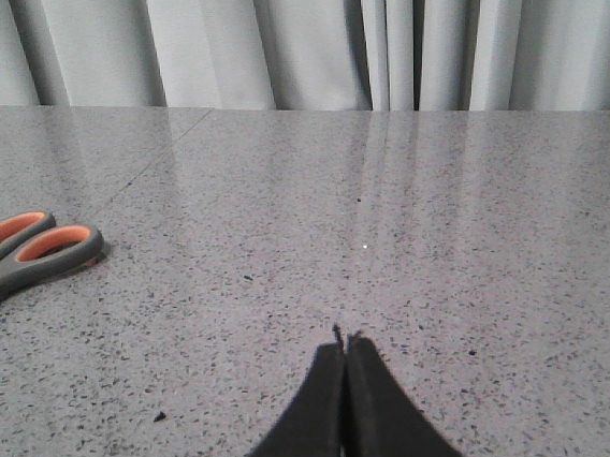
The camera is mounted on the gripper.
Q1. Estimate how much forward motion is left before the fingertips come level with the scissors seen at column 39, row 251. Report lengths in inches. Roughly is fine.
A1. ~7 in

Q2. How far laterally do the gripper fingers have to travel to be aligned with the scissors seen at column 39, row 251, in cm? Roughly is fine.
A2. Left 18 cm

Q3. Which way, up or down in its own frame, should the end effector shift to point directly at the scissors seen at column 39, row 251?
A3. Down

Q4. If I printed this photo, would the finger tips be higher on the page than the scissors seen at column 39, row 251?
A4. No

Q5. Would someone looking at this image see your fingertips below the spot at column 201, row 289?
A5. Yes

